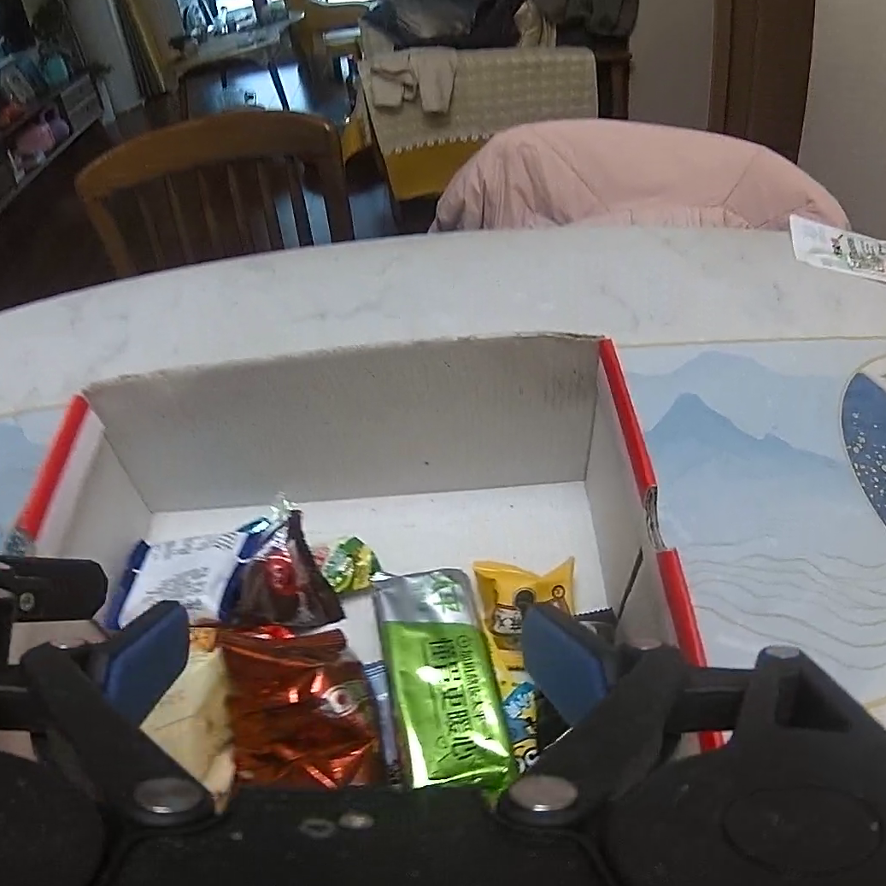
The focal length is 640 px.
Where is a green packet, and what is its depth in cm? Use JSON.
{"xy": [445, 685], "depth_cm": 25.2}
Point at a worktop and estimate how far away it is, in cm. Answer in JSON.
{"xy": [287, 301], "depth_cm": 53.3}
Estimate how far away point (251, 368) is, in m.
0.313
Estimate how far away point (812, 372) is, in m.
0.385
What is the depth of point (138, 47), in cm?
374.0
